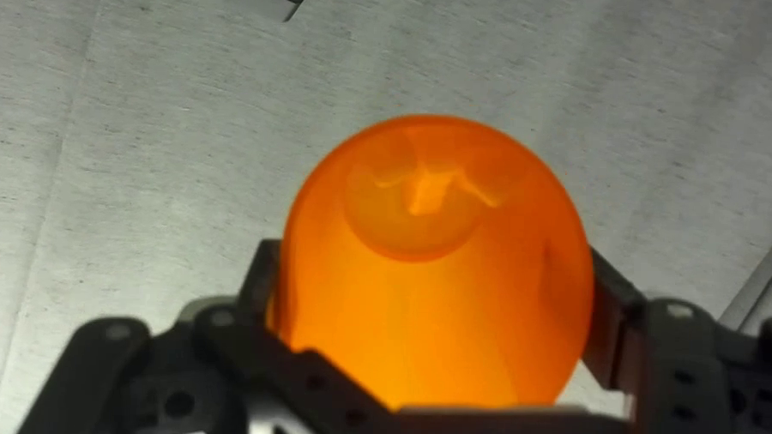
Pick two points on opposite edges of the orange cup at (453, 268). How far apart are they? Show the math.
Actual span ≈ 7.1 cm
Endpoints: (284, 233), (593, 297)
Apparent span = √((593 − 284)² + (297 − 233)²) = 316 px
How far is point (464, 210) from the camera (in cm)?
16.1
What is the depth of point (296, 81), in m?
1.059
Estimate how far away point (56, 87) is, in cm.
102.5
